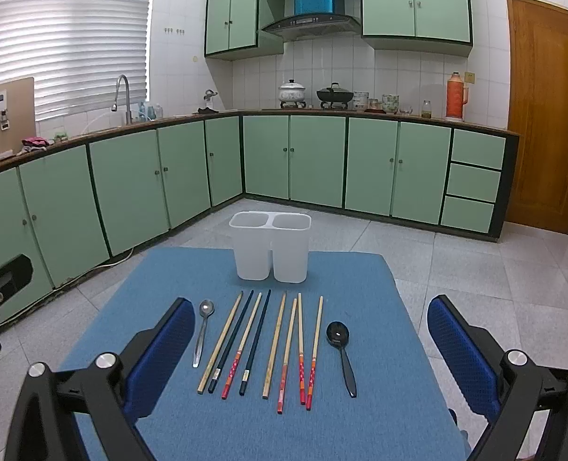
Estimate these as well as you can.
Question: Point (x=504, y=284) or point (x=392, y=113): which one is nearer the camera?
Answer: point (x=504, y=284)

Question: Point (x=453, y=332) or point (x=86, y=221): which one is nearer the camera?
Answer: point (x=453, y=332)

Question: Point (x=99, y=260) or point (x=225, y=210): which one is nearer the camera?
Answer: point (x=99, y=260)

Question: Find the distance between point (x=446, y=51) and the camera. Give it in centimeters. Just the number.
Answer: 161

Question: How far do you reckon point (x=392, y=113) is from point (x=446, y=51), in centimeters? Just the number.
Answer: 74

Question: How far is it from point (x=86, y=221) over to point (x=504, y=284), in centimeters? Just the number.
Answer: 234

